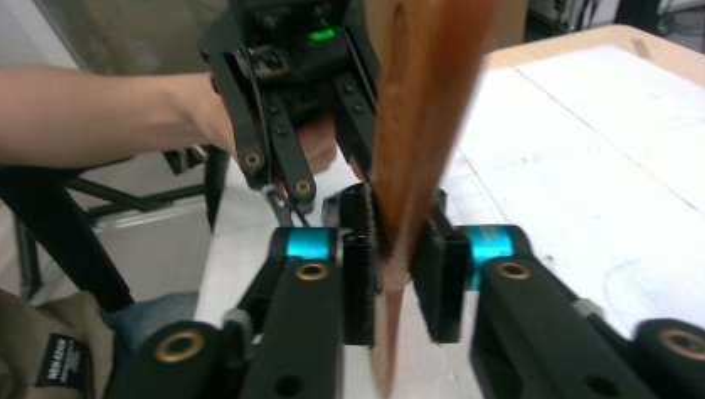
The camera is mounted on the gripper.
Question: Does the point at (174, 21) sit beyond the 1000 millimeters mark from the camera? Yes or no?
Answer: yes

Question: Tell me if the point at (312, 74) is beyond 300 millimeters from the camera. Yes or no?
Answer: no

Question: Tell me which of the point at (362, 113) and the point at (145, 49) is more distant from the lens. Tell me briefly.
Answer: Probably the point at (145, 49).

Question: The point at (483, 164) further away than the point at (344, 238)? Yes or no?
Answer: yes

Question: I want to know how far the point at (197, 231) is from the camera. Roughly is fine. Tell me briefly.
Answer: Maybe 1359 millimeters.

